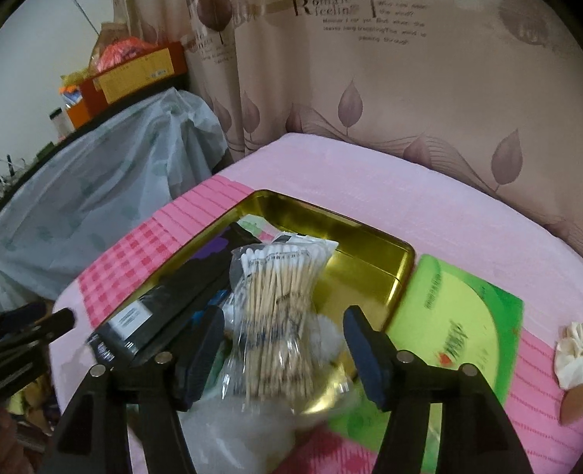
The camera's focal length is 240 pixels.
Could you check which is nearer to the camera, the spot at (334, 415) or the spot at (275, 313)?
=> The spot at (334, 415).
Estimate how far from the lens the spot at (280, 54) is. [m] Round it.
=> Approx. 0.38m.
If you stretched a string from the spot at (296, 101) straight to the spot at (275, 313), how long would it be? [m] Round it.
=> Approx. 0.47m.
Okay, the spot at (103, 305) versus the spot at (296, 101): which one's closer to the camera?
=> The spot at (103, 305).
How much farther from the camera is the spot at (272, 167) than the spot at (457, 249)? [m] Round it.
=> Approx. 0.16m.
